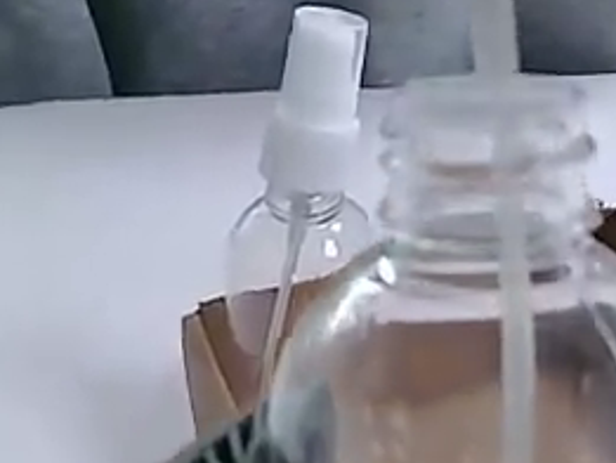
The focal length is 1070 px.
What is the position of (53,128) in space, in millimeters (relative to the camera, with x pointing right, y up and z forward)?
(-97, 40, 423)

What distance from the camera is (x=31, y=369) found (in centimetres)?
33.4

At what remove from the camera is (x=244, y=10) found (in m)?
0.511

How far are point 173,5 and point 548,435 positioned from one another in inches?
17.79

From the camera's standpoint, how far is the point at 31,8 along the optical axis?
0.503 meters

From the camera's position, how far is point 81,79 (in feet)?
1.717

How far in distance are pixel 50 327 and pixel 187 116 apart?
11.9 centimetres

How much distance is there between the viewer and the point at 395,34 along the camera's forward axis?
19.65 inches

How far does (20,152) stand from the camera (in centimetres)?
41.1

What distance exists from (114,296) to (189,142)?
8.4cm

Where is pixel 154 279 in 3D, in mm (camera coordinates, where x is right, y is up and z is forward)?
(-51, -16, 368)

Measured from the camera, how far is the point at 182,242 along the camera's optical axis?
1.254 ft

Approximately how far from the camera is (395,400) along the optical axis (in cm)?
9.3
